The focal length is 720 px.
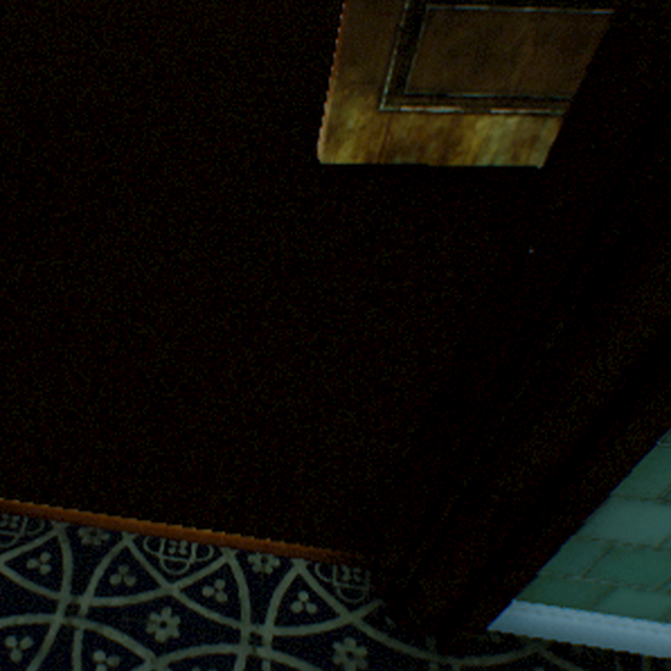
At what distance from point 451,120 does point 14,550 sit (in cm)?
228

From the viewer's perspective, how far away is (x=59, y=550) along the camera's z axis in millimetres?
1709

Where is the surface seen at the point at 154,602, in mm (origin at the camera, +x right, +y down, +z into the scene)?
(-449, 653, 1675)

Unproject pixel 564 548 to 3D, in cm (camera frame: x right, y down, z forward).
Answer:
(43, 43, 152)

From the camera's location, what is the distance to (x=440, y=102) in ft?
9.67

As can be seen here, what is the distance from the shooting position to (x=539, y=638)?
5.98 ft

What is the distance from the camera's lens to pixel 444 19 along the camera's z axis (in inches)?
106

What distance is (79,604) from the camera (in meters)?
1.63

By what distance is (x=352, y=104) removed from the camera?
2.88 meters

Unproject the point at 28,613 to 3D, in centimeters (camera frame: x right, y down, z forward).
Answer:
(-74, 67, 159)

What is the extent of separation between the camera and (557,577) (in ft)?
5.28

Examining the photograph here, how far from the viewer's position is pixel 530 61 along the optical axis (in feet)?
9.44

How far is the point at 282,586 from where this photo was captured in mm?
1773
